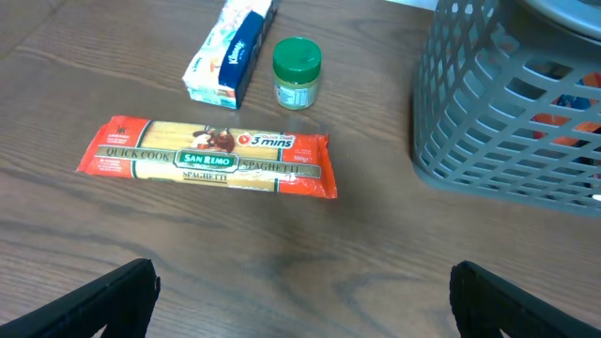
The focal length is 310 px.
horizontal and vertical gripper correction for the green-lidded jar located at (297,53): Left: 8 millimetres / up: 32 millimetres
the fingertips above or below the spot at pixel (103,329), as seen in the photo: Above
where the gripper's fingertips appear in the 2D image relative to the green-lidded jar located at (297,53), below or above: Below
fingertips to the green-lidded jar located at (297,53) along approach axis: 362 millimetres
